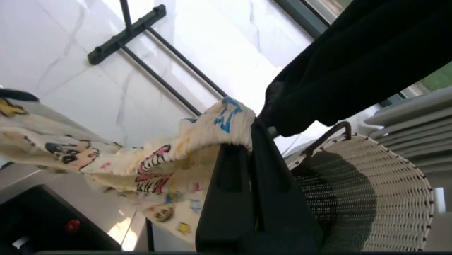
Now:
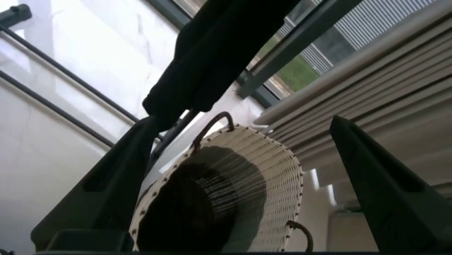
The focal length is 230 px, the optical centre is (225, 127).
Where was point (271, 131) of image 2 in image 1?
[386, 134]
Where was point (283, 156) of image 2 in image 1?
[407, 174]
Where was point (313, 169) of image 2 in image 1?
[440, 188]
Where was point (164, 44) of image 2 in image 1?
[274, 33]
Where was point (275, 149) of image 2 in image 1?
[398, 165]
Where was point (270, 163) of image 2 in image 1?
[387, 178]
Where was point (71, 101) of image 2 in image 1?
[190, 90]
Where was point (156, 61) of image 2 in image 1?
[264, 52]
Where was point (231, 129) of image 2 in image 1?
[347, 139]
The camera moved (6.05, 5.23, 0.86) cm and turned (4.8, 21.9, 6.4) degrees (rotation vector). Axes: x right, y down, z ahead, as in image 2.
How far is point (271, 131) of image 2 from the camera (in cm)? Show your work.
Match in image 1: (386, 134)
Lens distortion: small
With the camera's turn undone = (386, 134) rotated by (-4.8, -21.9, -6.4) degrees = (280, 140)
Disparity in x = 280 - 271 = 9 px, too small to triangulate
Estimated depth ~ 123.6 cm
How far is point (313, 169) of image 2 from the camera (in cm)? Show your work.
Match in image 1: (440, 188)
Lens distortion: small
With the camera's turn undone = (440, 188) rotated by (-4.8, -21.9, -6.4) degrees = (321, 178)
Disparity in y = 178 - 169 = 9 px, too small to triangulate
Estimated depth ~ 132.7 cm
